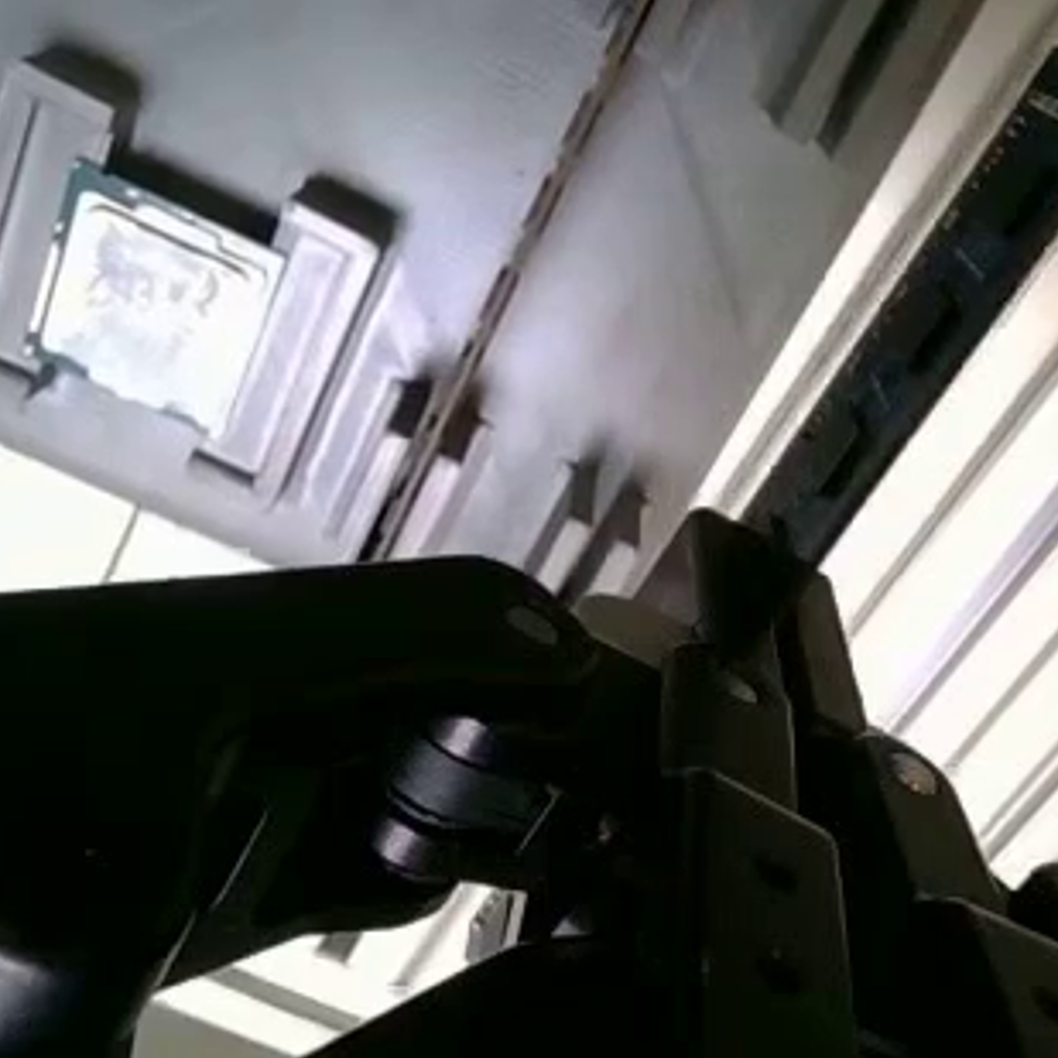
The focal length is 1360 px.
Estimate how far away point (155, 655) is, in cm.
8.6
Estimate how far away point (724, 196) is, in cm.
23.9
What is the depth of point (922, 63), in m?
0.22
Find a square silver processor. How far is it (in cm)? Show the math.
Position in the image: (152, 313)
Endpoints: (53, 259), (253, 348)
Size in the image = √((253 − 53)² + (348 − 259)²) = 219 px
True size ≈ 3.6 cm
Depth = focal length × true size / size in the image = 1360 × 3.6 / 219 = 22.4 cm
